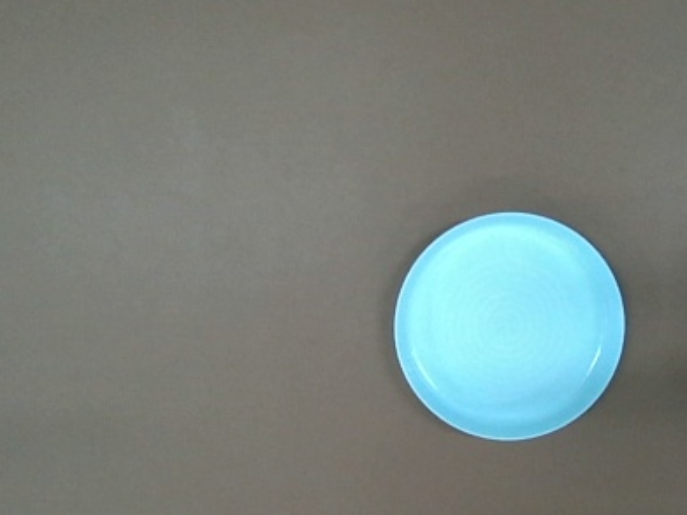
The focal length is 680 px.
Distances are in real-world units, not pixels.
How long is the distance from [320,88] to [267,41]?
0.057 m

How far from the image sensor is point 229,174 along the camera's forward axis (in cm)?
58.2

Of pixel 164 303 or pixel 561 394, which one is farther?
pixel 164 303

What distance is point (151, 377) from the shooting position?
59.4cm

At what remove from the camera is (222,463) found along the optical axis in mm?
588

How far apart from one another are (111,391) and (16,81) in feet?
0.876

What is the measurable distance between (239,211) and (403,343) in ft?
0.570

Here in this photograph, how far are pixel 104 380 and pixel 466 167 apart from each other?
0.356m

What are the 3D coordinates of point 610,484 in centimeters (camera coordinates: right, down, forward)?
(22.7, 19.3, 54.5)

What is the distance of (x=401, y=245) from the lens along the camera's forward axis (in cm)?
56.5

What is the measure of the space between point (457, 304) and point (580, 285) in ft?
0.334

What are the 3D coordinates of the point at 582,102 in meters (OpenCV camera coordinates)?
(0.193, -0.124, 0.544)

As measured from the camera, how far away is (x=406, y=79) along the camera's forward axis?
56.2 centimetres

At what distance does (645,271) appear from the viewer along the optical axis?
0.539 m

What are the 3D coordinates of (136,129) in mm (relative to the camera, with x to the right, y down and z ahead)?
(-168, -104, 592)

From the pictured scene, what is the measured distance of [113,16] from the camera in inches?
23.32

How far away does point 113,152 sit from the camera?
0.595 m

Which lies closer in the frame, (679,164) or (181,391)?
(679,164)

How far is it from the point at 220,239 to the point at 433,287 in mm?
181

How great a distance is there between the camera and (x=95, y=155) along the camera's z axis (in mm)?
596
